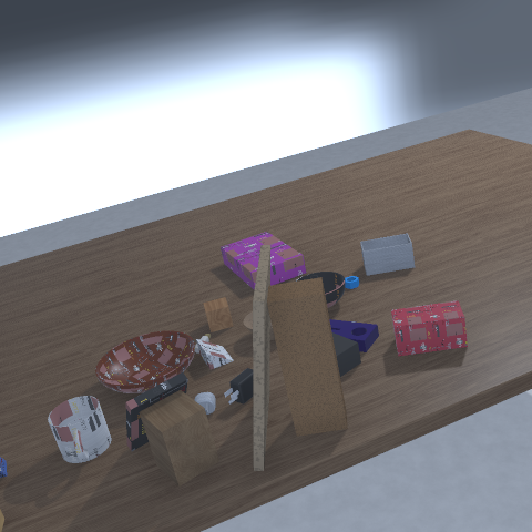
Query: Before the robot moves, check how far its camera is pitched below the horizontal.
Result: 23 degrees
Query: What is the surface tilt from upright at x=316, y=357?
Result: 0 degrees
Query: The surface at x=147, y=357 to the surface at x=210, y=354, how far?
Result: 125 millimetres
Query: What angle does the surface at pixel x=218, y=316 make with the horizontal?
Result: 89 degrees
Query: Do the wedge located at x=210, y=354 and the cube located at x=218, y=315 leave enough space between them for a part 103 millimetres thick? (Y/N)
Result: N
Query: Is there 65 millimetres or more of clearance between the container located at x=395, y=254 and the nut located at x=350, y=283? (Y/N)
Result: N
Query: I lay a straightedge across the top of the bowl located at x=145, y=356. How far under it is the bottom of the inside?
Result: 38 millimetres
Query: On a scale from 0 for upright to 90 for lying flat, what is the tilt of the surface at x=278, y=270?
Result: 1 degree
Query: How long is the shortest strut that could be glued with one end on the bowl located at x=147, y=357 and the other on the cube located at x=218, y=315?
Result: 72 millimetres
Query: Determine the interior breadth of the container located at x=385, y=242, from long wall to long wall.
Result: 49 millimetres
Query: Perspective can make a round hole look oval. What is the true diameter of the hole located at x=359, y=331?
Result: 26 millimetres
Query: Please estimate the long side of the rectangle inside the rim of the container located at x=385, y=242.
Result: 90 millimetres
